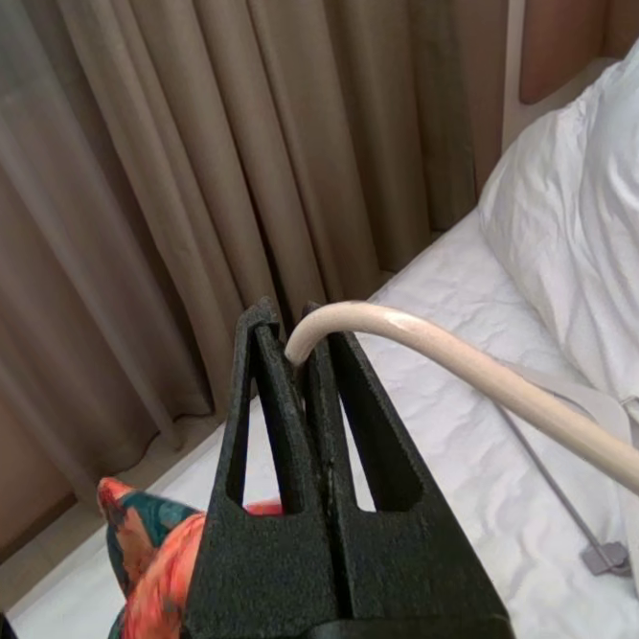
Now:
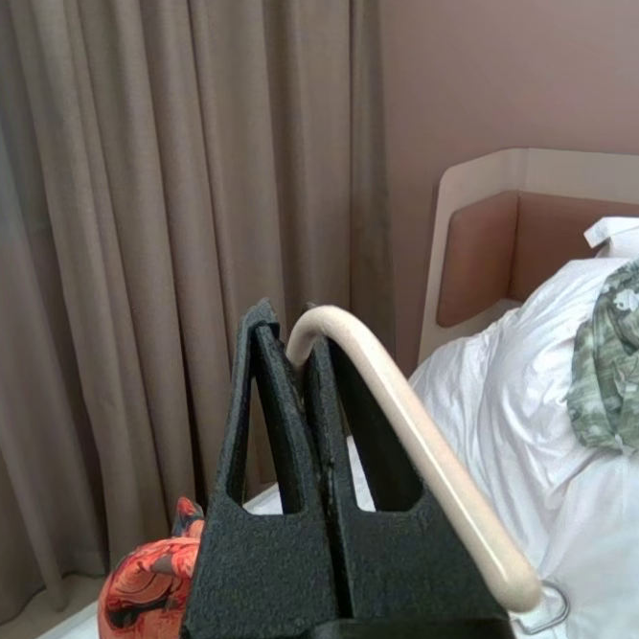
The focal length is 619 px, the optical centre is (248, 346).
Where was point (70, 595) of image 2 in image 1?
[185, 435]
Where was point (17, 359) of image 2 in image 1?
[85, 222]
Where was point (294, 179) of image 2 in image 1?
out of view
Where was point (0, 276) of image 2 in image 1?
[47, 139]
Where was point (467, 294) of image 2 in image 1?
[554, 59]
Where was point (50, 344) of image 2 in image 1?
[113, 201]
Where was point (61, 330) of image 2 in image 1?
[121, 184]
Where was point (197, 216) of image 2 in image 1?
[236, 30]
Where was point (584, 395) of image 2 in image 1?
out of view
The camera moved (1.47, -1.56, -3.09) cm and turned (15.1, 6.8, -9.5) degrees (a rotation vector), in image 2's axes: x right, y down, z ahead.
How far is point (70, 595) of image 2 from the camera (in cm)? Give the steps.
In image 1: (185, 435)
Lens distortion: small
With the camera's turn undone = (185, 435) rotated by (-15.1, -6.8, 9.5) degrees = (72, 596)
Disparity in x = 72 - 70 = 2 px, too small to triangulate
Depth by eye ~ 183.4 cm
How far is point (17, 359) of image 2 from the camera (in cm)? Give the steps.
In image 1: (85, 222)
Lens distortion: small
With the camera's turn undone = (85, 222) rotated by (-15.1, -6.8, 9.5) degrees = (18, 353)
Disparity in y = 353 - 359 = -6 px, too small to triangulate
Depth by eye ~ 157.9 cm
